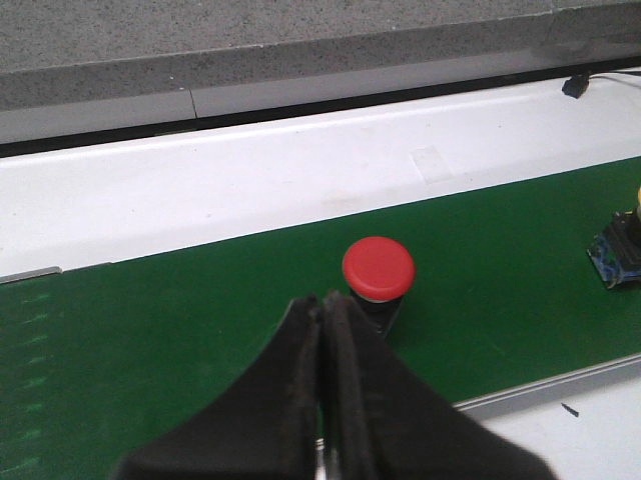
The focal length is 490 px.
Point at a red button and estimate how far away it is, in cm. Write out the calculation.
Position in the image: (379, 270)
Edge pixels: (343, 268), (415, 268)
Apparent size = 415 − 343 = 72 px
Physical size ≈ 3.6 cm
Depth = focal length × physical size / apparent size = 490 × 3.6 / 72 = 24.5 cm
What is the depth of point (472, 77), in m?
0.557
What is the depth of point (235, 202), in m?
0.459
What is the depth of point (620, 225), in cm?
31.7
